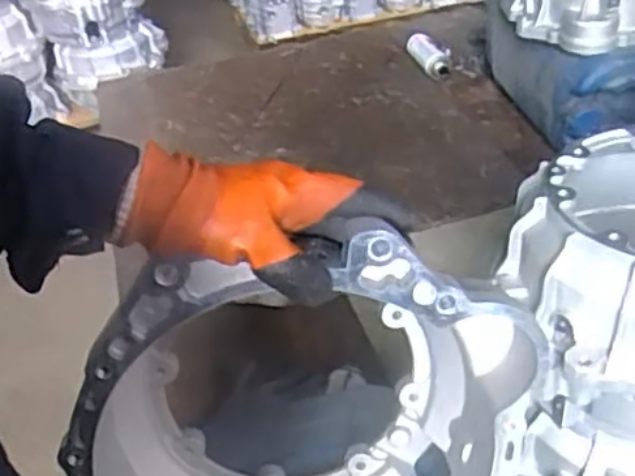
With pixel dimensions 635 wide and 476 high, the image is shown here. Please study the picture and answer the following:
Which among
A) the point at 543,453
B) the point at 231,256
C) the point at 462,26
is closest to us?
the point at 231,256

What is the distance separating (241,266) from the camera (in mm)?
493

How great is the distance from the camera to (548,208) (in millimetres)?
806

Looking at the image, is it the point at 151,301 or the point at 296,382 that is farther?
the point at 296,382

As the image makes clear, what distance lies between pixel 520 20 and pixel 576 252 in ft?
2.727

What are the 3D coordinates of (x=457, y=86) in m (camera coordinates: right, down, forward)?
(0.320, -0.347, 1.829)

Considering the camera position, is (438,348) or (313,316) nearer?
(438,348)

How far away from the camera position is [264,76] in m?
1.911

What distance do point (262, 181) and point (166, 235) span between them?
6.6cm

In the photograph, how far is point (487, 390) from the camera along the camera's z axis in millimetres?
592

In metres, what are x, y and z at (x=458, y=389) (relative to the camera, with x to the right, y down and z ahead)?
(0.115, 0.123, 0.643)

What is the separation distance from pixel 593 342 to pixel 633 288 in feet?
0.265

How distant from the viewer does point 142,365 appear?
65.3cm

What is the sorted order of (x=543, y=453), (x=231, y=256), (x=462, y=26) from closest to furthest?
(x=231, y=256) → (x=543, y=453) → (x=462, y=26)

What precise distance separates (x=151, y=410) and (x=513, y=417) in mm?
298

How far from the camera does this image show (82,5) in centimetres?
234.5

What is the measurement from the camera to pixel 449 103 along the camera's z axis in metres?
1.746

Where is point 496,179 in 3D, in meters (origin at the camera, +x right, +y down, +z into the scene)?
(0.331, -0.108, 1.472)

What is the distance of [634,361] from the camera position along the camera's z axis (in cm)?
73.4

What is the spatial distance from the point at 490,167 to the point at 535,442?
691 millimetres

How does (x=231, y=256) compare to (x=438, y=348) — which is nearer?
(x=231, y=256)

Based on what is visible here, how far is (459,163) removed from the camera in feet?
5.144

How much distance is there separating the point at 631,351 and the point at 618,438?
19.5cm
